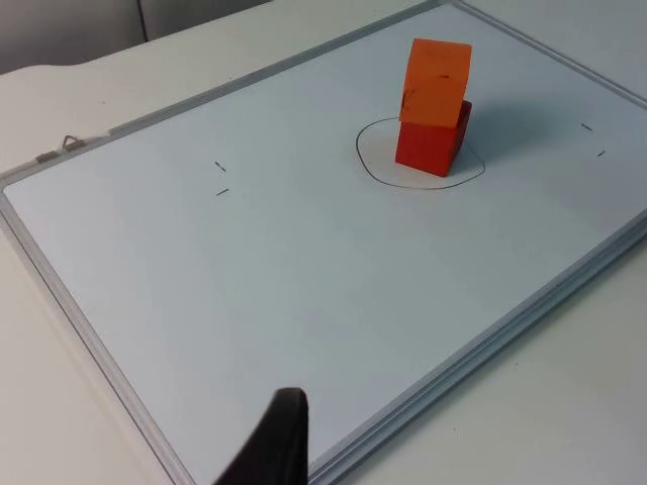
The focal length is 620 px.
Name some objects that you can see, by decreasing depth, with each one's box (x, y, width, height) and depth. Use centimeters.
- red block: [395, 101, 76, 76]; 55.0 cm
- whiteboard: [3, 6, 644, 479]; 50.4 cm
- orange block: [399, 38, 72, 89]; 50.1 cm

